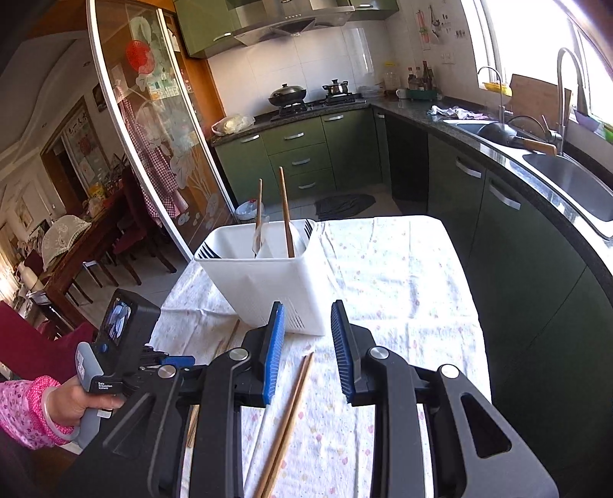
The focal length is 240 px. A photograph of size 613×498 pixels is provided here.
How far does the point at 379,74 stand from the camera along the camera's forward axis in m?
1.705

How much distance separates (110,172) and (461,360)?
122.31 inches

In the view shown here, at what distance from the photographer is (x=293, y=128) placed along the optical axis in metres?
1.606

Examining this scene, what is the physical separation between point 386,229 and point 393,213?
133.9cm

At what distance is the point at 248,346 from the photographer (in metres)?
0.089

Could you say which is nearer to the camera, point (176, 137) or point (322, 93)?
point (176, 137)

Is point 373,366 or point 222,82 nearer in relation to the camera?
point 373,366

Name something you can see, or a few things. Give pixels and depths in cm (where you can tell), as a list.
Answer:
- holder (264,291): 26.6 cm
- glass sliding door (153,146)
- sink (575,180)
- pink sleeve (20,411)

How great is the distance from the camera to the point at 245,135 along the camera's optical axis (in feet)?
5.337

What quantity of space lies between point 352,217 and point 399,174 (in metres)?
0.534

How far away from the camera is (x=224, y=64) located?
1.611 metres

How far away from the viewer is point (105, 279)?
82.83 inches

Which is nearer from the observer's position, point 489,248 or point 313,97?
point 489,248

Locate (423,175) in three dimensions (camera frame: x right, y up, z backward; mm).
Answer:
(571, 373, -990)

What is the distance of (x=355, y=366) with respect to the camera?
0.248 ft

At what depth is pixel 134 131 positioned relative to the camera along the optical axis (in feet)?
2.785

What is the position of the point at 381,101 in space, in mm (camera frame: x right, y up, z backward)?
(578, 1135, -1438)

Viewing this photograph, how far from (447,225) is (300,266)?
0.888m
